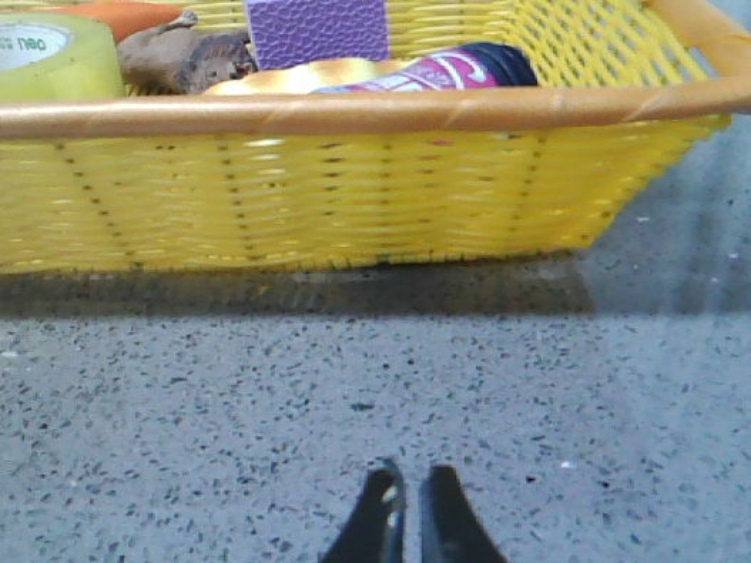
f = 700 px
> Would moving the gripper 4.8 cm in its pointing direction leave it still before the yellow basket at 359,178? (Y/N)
Y
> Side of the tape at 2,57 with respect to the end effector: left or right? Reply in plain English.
The tape at 2,57 is positioned to the gripper's left.
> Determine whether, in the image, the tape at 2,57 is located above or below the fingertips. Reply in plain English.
The tape at 2,57 appears above the fingertips in the image.
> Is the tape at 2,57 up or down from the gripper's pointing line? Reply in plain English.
To aim directly at the tape at 2,57, the end effector must shift, in its own frame, up.
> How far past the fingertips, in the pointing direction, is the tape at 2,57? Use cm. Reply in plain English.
Ignoring sideways offset, the tape at 2,57 is ahead of the fingertips along the approach axis by 23.3 cm.
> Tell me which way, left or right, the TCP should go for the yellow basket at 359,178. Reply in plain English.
In this image, the yellow basket at 359,178 sits on the gripper's left.
